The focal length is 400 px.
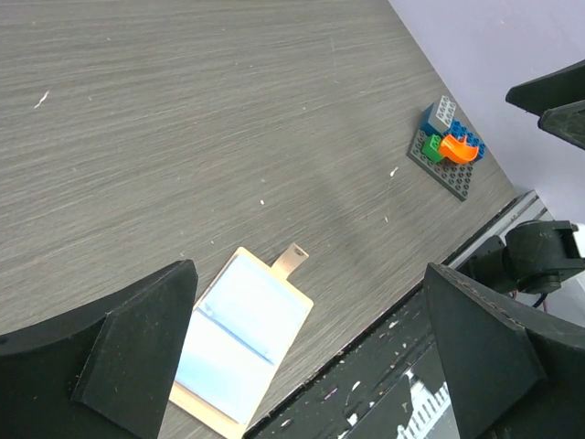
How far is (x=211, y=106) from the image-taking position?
1.589 ft

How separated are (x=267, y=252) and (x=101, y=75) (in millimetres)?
261

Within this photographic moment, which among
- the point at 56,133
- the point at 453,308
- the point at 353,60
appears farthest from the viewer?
the point at 353,60

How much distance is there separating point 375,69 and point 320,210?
0.322 meters

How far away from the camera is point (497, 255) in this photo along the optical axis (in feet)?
1.744

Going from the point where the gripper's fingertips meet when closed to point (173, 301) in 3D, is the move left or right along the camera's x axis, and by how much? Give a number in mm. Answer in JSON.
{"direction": "left", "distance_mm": 44}

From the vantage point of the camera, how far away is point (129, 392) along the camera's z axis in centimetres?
9.9

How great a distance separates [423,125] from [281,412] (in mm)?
490

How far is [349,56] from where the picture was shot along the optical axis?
25.82 inches

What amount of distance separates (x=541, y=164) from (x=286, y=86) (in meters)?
0.524

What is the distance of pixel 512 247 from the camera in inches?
19.44

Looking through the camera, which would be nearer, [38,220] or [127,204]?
[38,220]

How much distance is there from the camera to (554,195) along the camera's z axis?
0.735 m

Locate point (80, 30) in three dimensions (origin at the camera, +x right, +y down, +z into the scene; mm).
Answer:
(-231, -207, 444)

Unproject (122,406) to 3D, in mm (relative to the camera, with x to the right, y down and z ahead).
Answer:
(-40, 44, 95)

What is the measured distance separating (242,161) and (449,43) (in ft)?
1.808

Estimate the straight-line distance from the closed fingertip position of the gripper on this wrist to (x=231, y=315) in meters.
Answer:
0.260

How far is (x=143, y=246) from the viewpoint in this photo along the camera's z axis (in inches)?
15.14

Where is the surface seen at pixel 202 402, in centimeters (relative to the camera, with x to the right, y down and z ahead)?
(-7.9, 16.3, 35.3)

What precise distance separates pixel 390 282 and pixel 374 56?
1.354 feet

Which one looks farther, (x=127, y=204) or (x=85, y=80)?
(x=85, y=80)

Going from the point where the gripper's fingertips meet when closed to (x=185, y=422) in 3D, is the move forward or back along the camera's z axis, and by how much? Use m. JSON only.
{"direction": "forward", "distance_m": 0.193}

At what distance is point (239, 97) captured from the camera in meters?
0.510

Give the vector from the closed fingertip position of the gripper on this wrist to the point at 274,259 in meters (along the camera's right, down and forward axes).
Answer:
(-0.025, 0.025, 0.293)

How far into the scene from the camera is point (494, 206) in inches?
26.87

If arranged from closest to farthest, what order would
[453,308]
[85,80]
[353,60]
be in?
[453,308]
[85,80]
[353,60]

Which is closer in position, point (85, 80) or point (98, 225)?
point (98, 225)
